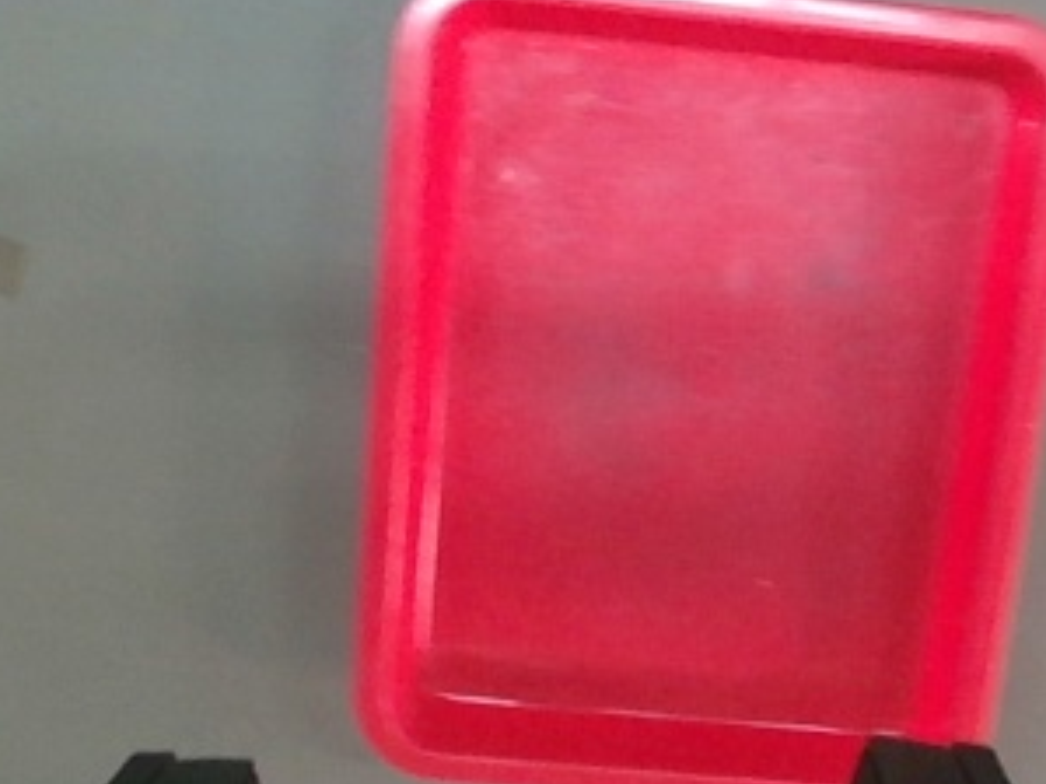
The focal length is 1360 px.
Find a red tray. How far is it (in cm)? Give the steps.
Pixel: (729, 239)
Endpoints: (378, 363), (1040, 418)
Size in the image = sqrt((1040 - 378)^2 + (418 - 363)^2) = 664 px
Physical size: about 26.3 cm
Depth = focal length * physical size / size in the image = 1360 * 26.3 / 664 = 53.9 cm
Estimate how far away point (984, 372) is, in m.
0.555
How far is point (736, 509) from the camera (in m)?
0.573
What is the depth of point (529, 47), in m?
0.533
